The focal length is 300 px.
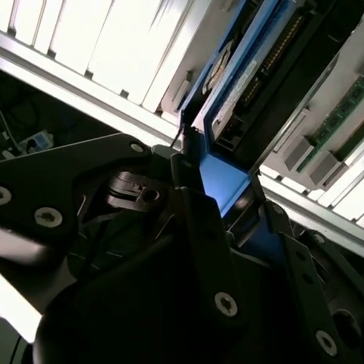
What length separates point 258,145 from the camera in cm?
13.1

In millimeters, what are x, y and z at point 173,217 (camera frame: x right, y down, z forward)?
(-3, 11, 93)

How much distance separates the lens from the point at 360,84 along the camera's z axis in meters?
0.275

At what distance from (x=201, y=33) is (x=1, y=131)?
1.203m

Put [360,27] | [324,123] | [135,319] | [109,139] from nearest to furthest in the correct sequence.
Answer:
1. [135,319]
2. [109,139]
3. [360,27]
4. [324,123]

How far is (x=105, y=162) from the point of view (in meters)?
0.096

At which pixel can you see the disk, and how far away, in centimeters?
[221,181], 13.3 centimeters

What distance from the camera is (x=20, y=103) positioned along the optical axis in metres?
1.158

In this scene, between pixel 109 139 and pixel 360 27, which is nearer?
pixel 109 139

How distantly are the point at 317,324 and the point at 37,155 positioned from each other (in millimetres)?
86

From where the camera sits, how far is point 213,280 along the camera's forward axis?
7.0cm

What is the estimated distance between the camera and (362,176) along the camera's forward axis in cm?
34.3

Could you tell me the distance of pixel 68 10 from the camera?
0.273 m

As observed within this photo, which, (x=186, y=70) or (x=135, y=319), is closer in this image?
(x=135, y=319)

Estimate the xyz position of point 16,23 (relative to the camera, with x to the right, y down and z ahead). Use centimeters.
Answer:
(-15.6, -15.0, 28.1)

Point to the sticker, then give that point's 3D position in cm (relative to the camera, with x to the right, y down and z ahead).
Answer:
[237, 94], at (2.4, -3.9, 13.2)

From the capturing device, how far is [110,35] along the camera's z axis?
11.09 inches

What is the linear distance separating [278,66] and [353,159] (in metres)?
0.264

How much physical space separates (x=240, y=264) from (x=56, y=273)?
50 millimetres
